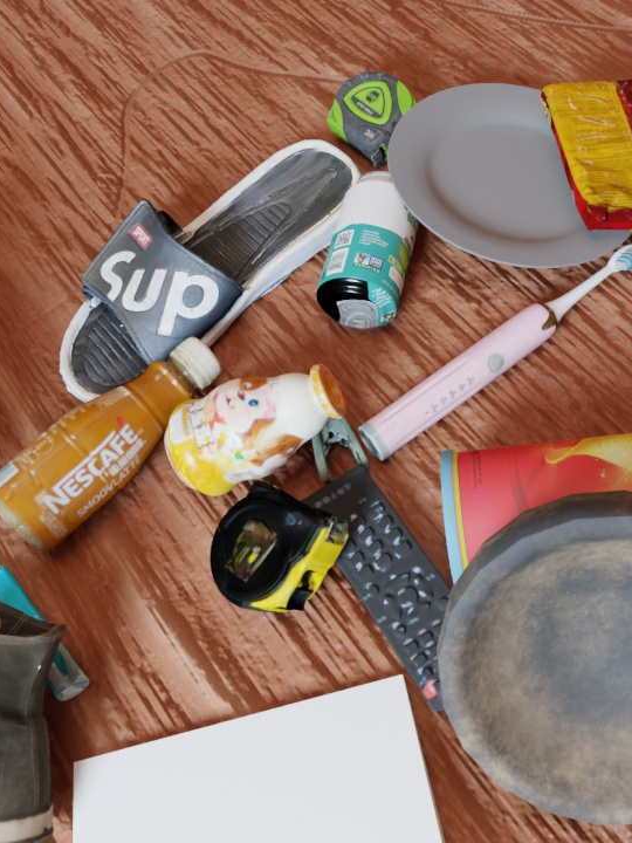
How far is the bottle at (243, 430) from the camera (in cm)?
65.6
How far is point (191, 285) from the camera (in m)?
0.721
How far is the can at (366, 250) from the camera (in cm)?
72.5
